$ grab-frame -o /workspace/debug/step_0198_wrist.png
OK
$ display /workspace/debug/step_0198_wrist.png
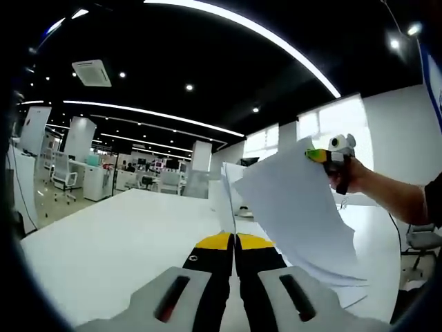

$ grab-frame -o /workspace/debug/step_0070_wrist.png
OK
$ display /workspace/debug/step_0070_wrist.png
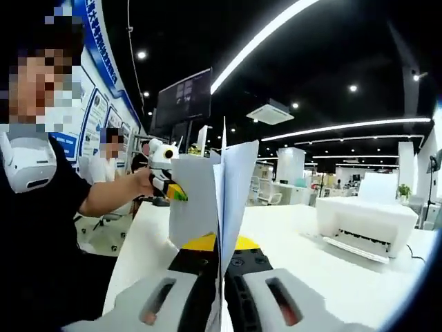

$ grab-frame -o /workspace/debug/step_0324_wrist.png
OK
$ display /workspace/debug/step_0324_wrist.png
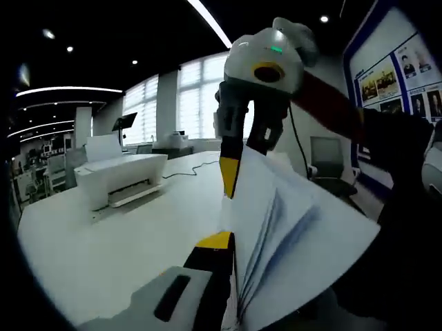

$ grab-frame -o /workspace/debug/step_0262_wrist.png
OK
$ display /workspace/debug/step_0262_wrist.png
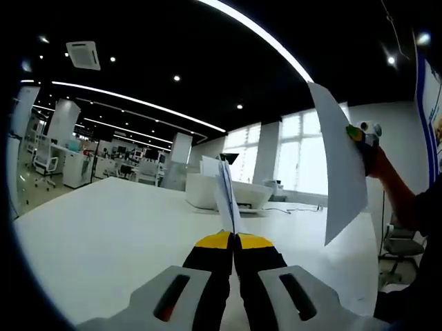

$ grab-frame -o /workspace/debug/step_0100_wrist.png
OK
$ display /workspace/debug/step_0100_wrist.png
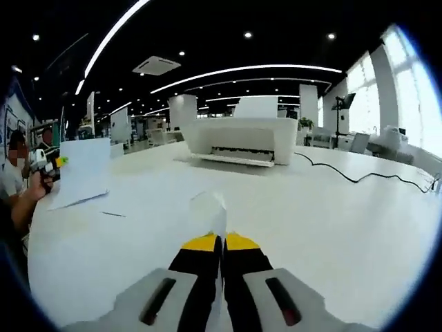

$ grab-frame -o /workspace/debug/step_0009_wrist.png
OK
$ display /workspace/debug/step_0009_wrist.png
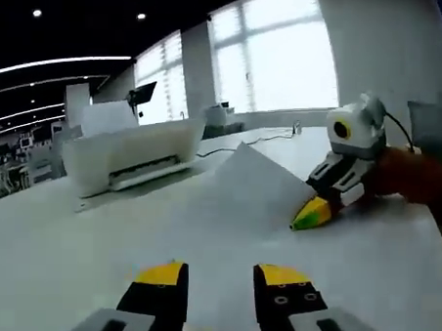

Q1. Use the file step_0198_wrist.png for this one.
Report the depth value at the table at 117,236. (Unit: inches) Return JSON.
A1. {"estimate_in": 7.5}

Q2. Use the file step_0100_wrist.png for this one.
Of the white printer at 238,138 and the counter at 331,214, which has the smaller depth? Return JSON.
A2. {"estimate": "counter"}

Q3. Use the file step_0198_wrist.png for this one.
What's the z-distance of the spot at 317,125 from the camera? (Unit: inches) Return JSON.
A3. {"estimate_in": 103.7}

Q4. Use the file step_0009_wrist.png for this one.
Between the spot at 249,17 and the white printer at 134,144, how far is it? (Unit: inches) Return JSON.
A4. {"estimate_in": 109.9}

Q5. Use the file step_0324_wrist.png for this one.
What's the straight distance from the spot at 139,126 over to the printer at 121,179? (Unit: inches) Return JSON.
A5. {"estimate_in": 144.3}

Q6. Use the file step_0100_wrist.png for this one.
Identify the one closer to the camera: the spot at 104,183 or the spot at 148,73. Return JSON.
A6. {"estimate": "spot at 104,183"}

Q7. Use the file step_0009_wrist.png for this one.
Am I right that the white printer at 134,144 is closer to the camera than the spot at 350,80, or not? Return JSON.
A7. {"estimate": true}

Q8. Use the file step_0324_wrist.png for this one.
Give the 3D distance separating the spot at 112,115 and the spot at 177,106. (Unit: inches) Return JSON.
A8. {"estimate_in": 129.1}

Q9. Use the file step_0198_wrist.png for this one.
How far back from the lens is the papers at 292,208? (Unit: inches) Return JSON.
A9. {"estimate_in": 9.9}

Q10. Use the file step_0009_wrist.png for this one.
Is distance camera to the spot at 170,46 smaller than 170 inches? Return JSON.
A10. {"estimate": true}

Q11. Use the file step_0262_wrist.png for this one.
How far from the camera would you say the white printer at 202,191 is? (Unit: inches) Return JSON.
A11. {"estimate_in": 23.0}

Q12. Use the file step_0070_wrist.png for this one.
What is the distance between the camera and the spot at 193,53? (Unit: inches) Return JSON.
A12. {"estimate_in": 79.2}

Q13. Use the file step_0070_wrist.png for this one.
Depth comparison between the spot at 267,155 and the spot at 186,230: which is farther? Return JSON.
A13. {"estimate": "spot at 267,155"}

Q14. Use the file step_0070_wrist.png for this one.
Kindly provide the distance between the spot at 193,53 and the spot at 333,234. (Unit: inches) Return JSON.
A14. {"estimate_in": 117.9}

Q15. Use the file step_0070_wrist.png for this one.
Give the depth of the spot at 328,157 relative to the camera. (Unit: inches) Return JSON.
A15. {"estimate_in": 200.1}

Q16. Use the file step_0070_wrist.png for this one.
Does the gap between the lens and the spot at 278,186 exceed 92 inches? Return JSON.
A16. {"estimate": true}

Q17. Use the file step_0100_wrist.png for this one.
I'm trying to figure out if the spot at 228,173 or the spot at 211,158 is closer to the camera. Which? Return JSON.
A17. {"estimate": "spot at 228,173"}

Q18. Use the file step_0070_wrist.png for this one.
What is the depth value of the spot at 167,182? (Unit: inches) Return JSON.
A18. {"estimate_in": 11.8}

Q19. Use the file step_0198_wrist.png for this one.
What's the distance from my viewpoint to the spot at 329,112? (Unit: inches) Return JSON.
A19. {"estimate_in": 92.7}

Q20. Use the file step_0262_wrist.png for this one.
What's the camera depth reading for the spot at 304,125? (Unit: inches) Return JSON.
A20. {"estimate_in": 109.5}

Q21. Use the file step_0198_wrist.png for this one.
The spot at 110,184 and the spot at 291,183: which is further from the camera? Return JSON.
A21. {"estimate": "spot at 110,184"}

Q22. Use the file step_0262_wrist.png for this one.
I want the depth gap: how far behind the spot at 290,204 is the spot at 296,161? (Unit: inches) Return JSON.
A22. {"estimate_in": 49.1}

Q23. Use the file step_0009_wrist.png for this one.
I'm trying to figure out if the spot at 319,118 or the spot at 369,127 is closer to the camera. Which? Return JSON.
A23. {"estimate": "spot at 369,127"}

